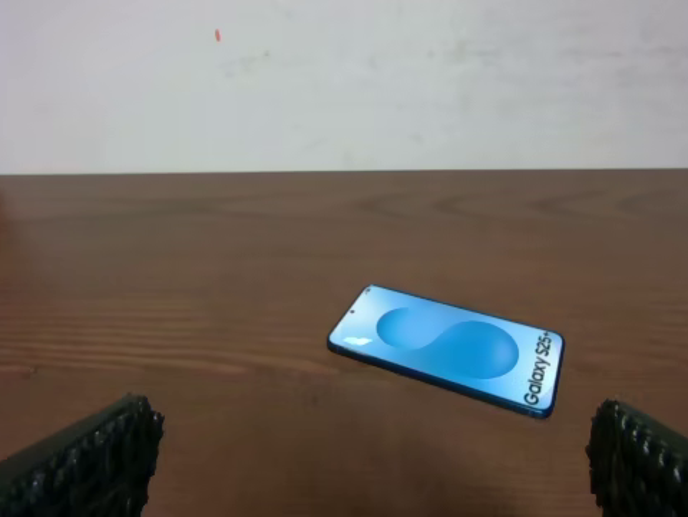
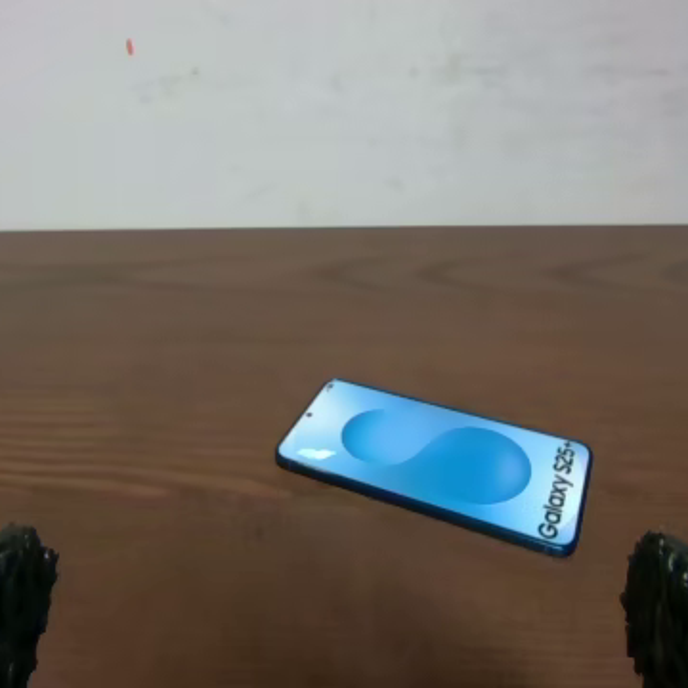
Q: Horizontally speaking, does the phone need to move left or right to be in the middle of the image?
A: left
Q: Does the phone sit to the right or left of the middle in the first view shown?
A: right
